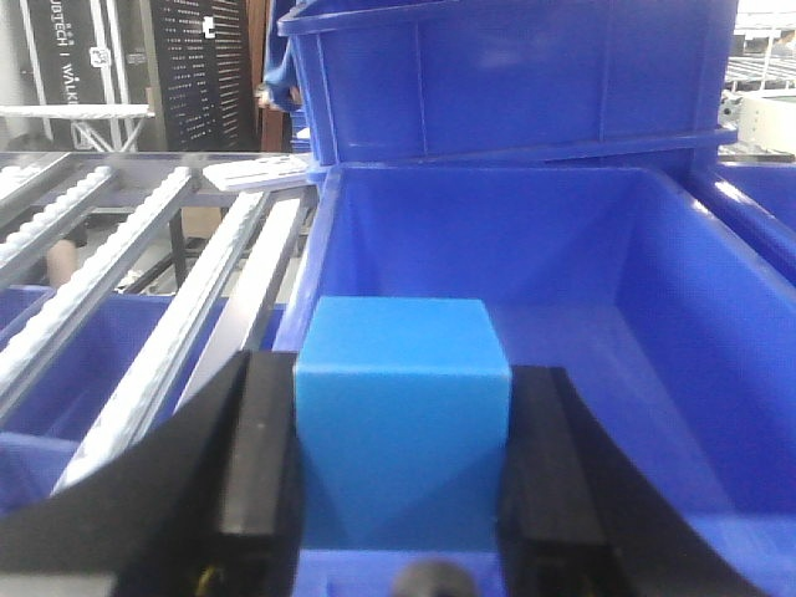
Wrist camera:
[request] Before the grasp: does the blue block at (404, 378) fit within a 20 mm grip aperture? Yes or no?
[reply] No
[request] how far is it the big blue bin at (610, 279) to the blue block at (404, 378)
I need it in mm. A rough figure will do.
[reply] 658 mm
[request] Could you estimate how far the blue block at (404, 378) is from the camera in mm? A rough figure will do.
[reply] 98 mm
